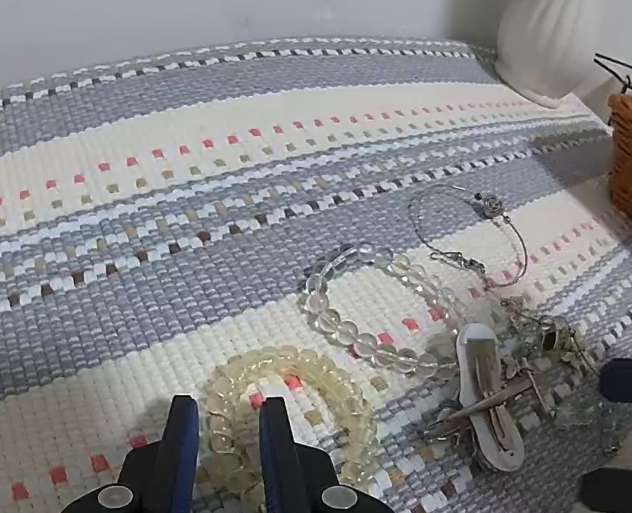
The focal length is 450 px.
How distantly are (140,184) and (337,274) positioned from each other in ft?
0.304

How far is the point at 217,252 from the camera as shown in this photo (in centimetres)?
16.9

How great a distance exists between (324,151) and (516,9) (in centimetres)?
26.9

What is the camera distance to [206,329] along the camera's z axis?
0.145m

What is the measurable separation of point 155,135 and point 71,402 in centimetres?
13.7

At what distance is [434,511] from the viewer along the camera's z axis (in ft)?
0.387

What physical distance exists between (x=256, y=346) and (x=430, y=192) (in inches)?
5.09

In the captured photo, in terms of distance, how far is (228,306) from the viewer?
6.05 inches

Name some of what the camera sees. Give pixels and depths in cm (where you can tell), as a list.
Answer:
- thin wire bangle (466, 230)
- white hair clip (488, 399): 14.3 cm
- ribbed white vase (554, 10): 30.6 cm

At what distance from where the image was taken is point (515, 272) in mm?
199

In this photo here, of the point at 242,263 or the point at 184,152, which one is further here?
the point at 184,152

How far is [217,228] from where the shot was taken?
0.580 ft

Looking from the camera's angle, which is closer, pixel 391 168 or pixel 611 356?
pixel 611 356

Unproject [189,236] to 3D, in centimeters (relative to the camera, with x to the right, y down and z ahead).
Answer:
(-4.9, -0.8, 17.1)

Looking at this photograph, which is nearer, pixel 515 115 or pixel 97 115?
pixel 97 115

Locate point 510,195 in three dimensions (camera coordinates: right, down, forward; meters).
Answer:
(0.114, -0.036, 0.245)

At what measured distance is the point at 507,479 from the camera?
12.9cm

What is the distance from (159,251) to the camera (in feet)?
0.535
